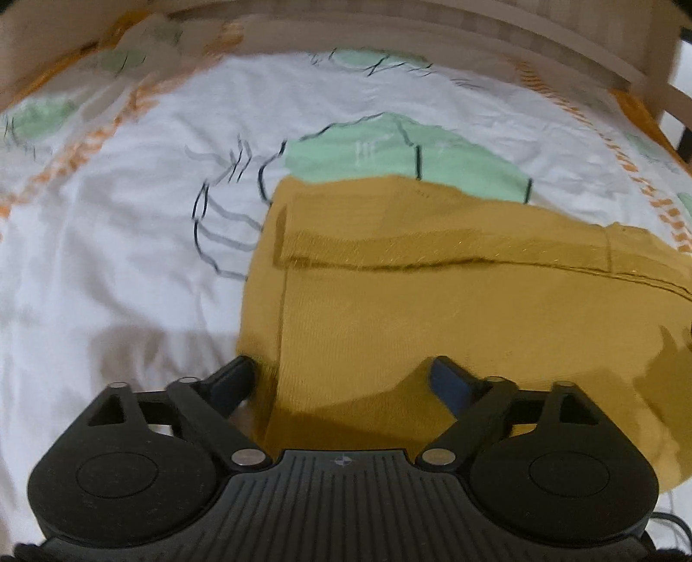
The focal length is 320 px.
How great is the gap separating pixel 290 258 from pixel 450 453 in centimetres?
12.9

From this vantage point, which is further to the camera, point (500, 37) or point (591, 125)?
point (500, 37)

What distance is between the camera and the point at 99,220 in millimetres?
187

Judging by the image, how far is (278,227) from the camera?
19.1cm

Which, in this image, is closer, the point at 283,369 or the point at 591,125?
the point at 283,369

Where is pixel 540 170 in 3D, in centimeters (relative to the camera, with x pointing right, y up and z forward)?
(20.9, 12.6, 27.8)

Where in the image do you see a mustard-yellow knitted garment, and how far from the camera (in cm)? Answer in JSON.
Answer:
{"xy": [454, 303], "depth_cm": 16.0}

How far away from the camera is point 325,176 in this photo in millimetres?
250

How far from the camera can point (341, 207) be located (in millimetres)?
189

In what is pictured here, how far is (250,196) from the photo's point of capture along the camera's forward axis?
22.6 cm

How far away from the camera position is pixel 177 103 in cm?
37.7

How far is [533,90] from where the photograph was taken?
1.847 ft

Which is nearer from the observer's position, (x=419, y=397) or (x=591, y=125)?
(x=419, y=397)

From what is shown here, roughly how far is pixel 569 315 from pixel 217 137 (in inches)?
14.11

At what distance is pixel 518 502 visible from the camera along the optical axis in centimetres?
4.2

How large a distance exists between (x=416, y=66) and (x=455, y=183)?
1.494ft

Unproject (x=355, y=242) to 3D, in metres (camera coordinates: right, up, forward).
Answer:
(0.007, 0.025, 0.171)

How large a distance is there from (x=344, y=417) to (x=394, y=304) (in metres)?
0.061
